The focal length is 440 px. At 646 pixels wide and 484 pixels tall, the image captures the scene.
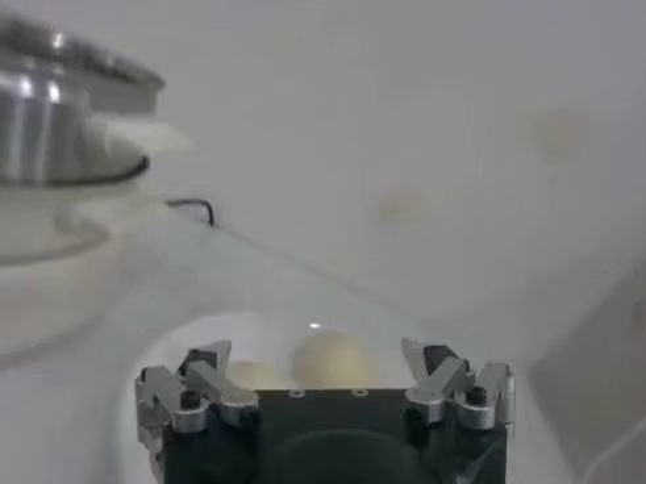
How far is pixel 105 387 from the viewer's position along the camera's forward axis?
12.30 inches

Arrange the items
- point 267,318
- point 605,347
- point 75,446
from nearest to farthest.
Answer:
point 75,446
point 267,318
point 605,347

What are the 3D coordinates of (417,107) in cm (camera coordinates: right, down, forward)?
(13.0, -18.7, 61.2)

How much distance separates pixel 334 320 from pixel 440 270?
186 mm

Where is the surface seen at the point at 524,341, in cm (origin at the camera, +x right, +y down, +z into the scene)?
(29.9, 14.8, 65.9)

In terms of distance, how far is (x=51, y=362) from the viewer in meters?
0.316

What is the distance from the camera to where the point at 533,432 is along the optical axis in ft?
1.985

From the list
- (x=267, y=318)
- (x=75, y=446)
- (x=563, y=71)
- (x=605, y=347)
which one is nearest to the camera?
(x=75, y=446)

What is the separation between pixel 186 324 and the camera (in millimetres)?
406

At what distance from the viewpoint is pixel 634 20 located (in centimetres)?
54.0

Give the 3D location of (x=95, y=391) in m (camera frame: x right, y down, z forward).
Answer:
(-0.169, 0.110, 0.308)

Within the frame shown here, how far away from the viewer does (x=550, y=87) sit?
0.572 meters

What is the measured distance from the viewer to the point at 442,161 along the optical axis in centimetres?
62.0

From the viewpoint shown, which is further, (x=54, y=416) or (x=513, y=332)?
(x=513, y=332)

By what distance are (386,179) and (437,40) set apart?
19.5cm

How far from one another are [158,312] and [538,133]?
0.522 m

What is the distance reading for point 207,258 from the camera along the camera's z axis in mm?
565

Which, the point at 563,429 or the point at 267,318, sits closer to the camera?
the point at 267,318

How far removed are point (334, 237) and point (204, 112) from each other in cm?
28.5

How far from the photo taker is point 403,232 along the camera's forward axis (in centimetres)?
65.5

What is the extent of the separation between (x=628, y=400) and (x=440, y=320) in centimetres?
29.0

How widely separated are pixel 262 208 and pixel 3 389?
0.453 meters

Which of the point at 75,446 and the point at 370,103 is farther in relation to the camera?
the point at 370,103
